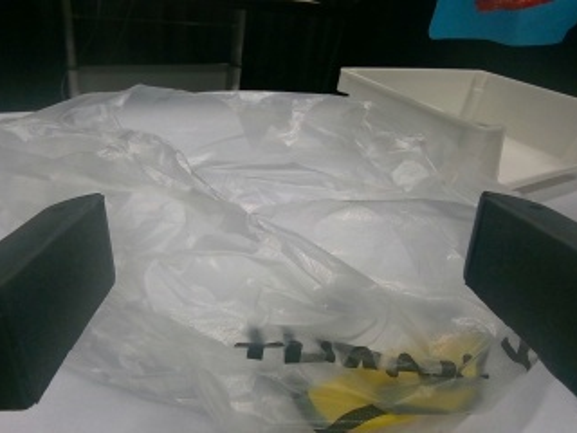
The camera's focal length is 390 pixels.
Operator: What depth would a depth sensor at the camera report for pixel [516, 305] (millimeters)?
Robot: 84 millimetres
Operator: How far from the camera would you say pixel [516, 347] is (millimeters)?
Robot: 192 millimetres
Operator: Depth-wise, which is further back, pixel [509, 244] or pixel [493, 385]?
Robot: pixel [493, 385]
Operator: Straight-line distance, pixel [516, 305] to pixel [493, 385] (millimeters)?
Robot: 123 millimetres
